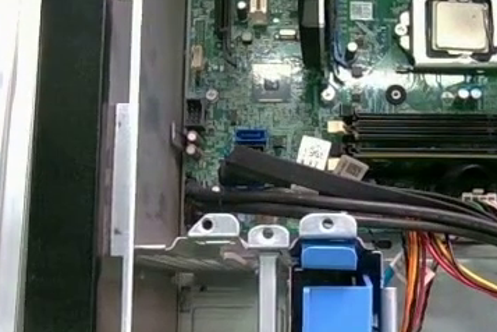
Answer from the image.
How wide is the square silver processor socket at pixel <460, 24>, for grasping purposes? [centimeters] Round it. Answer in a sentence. For the square silver processor socket at pixel <460, 24>, the width is 3 centimeters.
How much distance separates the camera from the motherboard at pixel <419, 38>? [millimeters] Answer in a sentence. The motherboard at pixel <419, 38> has a depth from the camera of 315 millimeters.
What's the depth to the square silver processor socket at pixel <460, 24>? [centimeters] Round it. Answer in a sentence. From the viewpoint of this photo, the square silver processor socket at pixel <460, 24> is 31 centimeters away.
